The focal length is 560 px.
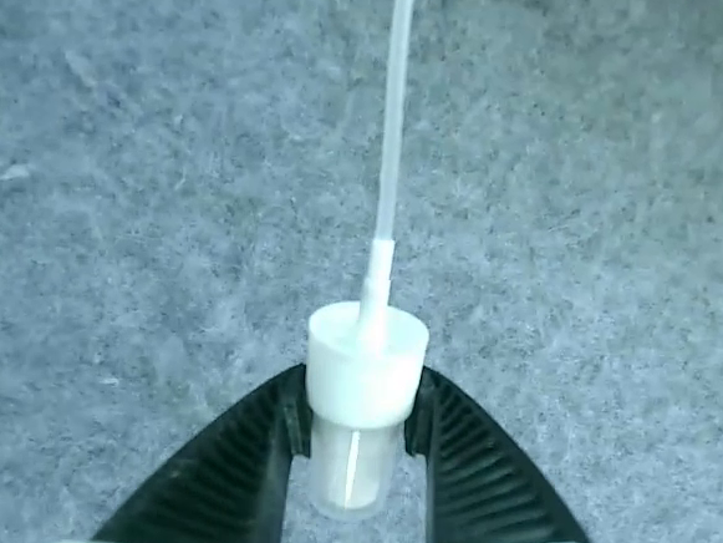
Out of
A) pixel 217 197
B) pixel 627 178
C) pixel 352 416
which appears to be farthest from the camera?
pixel 627 178

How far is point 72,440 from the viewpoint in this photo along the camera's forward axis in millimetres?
185

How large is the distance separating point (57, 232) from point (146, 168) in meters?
0.034

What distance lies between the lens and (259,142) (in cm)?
18.6

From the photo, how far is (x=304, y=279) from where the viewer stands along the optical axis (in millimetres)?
192

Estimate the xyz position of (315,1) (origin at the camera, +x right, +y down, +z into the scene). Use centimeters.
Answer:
(-1.5, -8.8, 18.6)

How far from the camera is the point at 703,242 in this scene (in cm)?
21.3

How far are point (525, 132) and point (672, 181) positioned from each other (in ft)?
0.200

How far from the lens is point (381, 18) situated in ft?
0.620

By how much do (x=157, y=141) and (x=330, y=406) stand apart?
0.113 metres

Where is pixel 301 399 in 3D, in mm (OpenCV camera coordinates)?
(-12, 26, 116)

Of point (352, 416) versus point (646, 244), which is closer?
point (352, 416)

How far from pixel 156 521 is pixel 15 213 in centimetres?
13.5

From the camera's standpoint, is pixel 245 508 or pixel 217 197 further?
pixel 217 197

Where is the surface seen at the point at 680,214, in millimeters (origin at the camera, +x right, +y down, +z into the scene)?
(120, -21, 211)

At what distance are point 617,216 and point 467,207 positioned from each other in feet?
0.191

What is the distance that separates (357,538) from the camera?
0.661ft

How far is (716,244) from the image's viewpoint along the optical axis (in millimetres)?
214

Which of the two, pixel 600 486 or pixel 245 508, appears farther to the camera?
pixel 600 486

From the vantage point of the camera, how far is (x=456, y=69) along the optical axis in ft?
0.637

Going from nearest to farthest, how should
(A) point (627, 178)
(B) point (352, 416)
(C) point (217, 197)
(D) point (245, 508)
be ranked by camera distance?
(D) point (245, 508), (B) point (352, 416), (C) point (217, 197), (A) point (627, 178)

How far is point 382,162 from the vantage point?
0.627ft

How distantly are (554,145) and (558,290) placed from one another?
5.3 centimetres
